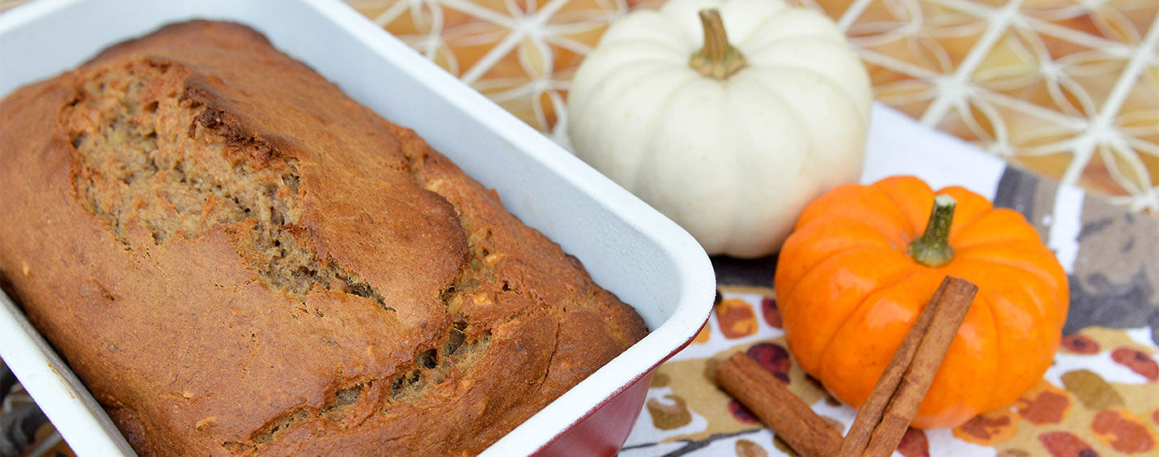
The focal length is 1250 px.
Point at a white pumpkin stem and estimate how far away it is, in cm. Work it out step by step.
Location: (716, 49)
Opposite edges: (708, 10), (722, 79)
Span in pixels = sqrt((722 - 708)^2 + (79 - 10)^2) = 70 px
Real span: about 2.1 cm
Distance from the camera = focal length * real span / span in pixels = 1250 * 2.1 / 70 = 37.5 cm
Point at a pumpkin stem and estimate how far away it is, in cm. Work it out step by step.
Location: (936, 236)
Opposite edges: (926, 266), (948, 195)
Span in pixels = sqrt((948 - 926)^2 + (266 - 195)^2) = 74 px
Real span: about 2.0 cm
Distance from the camera = focal length * real span / span in pixels = 1250 * 2.0 / 74 = 33.8 cm
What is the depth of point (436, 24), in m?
0.47
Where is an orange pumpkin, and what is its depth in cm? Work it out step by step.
Location: (896, 279)
Opposite edges: (778, 262), (1060, 325)
Span in pixels = sqrt((1060 - 778)^2 + (325 - 262)^2) = 289 px
Real span: about 7.7 cm
Distance from the camera = focal length * real span / span in pixels = 1250 * 7.7 / 289 = 33.3 cm
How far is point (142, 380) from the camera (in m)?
0.28
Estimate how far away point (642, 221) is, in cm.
28.9
